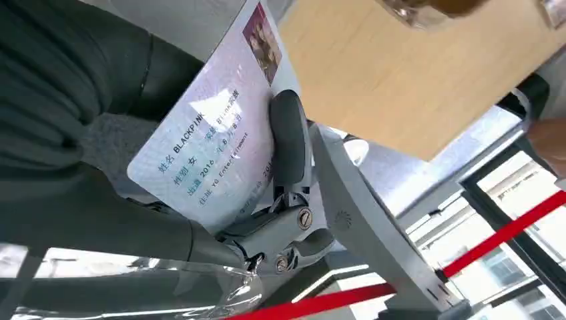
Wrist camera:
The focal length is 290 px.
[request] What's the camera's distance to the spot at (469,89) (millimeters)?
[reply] Approximately 437 millimeters.
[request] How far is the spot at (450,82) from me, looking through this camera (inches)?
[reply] Approximately 16 inches.
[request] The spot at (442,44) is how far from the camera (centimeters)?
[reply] Approximately 33 centimeters.
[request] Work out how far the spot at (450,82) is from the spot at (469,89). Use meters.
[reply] Approximately 0.06 meters.
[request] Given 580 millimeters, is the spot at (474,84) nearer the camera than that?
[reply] Yes.
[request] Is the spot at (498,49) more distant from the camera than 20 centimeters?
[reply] Yes.
